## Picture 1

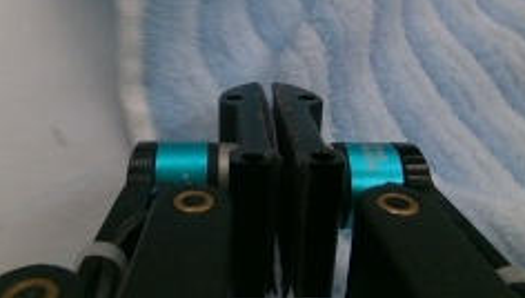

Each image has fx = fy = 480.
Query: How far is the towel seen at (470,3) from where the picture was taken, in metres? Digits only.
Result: 0.173
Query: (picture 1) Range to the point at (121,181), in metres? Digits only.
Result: 0.109
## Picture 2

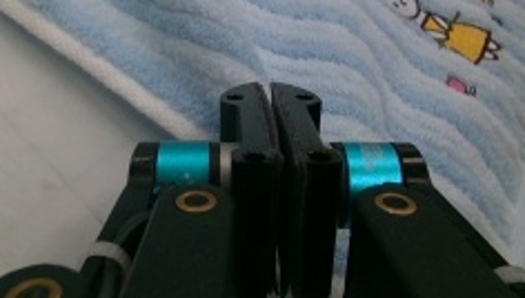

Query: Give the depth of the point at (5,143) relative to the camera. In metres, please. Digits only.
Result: 0.111
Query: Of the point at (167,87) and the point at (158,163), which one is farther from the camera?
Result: point at (167,87)
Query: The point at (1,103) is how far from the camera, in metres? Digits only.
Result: 0.116
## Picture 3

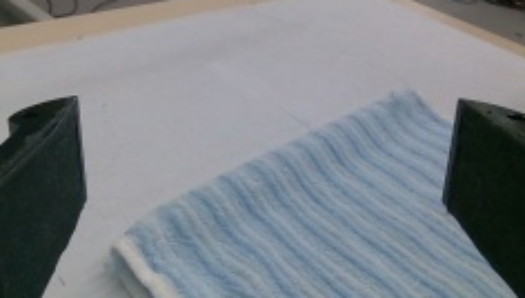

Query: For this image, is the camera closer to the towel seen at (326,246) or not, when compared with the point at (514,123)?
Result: No.
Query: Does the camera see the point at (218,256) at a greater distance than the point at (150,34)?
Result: No.
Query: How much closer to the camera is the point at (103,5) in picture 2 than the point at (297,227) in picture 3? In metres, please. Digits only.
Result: 0.131
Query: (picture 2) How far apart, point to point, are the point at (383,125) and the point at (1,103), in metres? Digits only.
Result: 0.101
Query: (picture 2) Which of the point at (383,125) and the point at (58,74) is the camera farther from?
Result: point at (383,125)
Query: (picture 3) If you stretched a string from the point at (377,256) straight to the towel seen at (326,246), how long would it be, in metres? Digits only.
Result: 0.025
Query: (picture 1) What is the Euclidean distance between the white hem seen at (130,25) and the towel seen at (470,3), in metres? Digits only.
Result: 0.123
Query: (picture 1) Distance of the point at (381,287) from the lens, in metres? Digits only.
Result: 0.068
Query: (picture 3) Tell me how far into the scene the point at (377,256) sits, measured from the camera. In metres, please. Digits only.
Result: 0.250
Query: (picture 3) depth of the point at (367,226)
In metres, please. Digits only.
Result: 0.266
